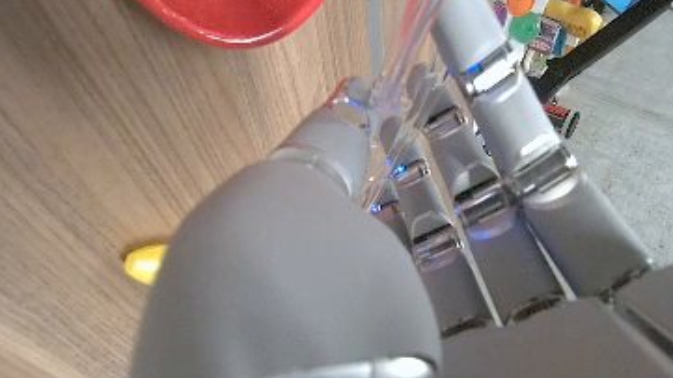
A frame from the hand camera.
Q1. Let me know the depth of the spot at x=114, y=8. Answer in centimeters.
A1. 23.1cm

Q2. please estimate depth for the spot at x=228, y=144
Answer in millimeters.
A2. 324mm

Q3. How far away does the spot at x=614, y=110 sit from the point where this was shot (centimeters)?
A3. 150.6cm

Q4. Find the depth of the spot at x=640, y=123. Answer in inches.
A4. 57.2in

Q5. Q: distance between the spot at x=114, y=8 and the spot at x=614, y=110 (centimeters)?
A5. 174.1cm

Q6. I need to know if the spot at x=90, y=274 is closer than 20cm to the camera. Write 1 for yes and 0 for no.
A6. 0

